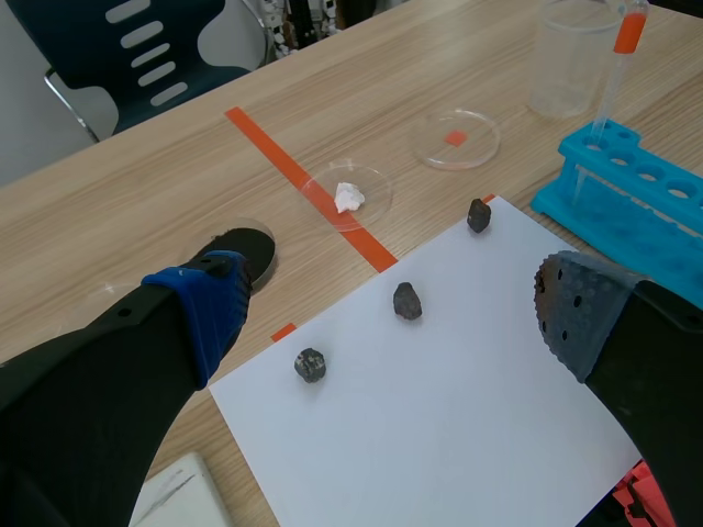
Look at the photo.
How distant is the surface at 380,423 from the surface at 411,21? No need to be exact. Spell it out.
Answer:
five hundred seventy-eight millimetres
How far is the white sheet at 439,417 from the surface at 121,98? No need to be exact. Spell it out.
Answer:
one thousand one hundred thirty-seven millimetres
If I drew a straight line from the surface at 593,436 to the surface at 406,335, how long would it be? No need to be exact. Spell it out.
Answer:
one hundred thirty-five millimetres
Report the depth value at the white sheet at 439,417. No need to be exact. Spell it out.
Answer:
two hundred eighty-three millimetres
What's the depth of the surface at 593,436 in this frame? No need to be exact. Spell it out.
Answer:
two hundred sixty-five millimetres
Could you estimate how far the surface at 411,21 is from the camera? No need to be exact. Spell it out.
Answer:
six hundred twenty-three millimetres
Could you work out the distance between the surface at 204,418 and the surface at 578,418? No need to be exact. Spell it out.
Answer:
two hundred forty-nine millimetres
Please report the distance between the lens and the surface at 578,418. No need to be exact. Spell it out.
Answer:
two hundred seventy-two millimetres
